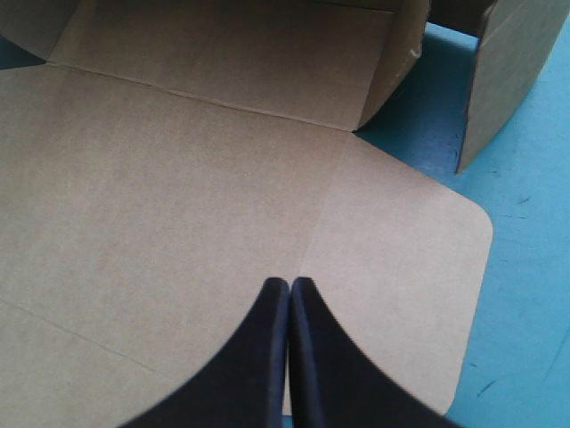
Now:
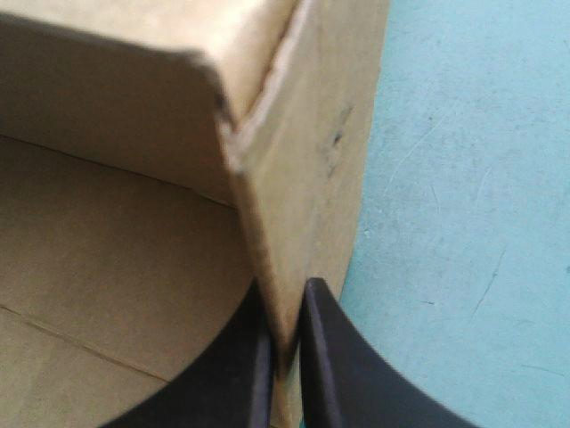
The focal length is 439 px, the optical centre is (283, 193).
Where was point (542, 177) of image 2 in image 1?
out of view
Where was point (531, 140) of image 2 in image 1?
out of view
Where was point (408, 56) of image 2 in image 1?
out of view
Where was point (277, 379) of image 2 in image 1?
on the gripper
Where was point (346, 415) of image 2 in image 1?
on the gripper
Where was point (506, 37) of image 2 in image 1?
out of view
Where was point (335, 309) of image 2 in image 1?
on the gripper
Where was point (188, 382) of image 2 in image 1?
on the gripper
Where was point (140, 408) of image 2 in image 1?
on the gripper
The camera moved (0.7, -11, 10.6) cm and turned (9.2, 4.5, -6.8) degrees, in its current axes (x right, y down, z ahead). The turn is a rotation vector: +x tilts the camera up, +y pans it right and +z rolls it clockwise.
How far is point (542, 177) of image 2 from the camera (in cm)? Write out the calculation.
In image 1: out of view, so can't triangulate
Depth by eye ≈ 25.7 cm
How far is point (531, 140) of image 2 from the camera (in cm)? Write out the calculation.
In image 1: out of view, so can't triangulate
Depth by eye ≈ 27.0 cm
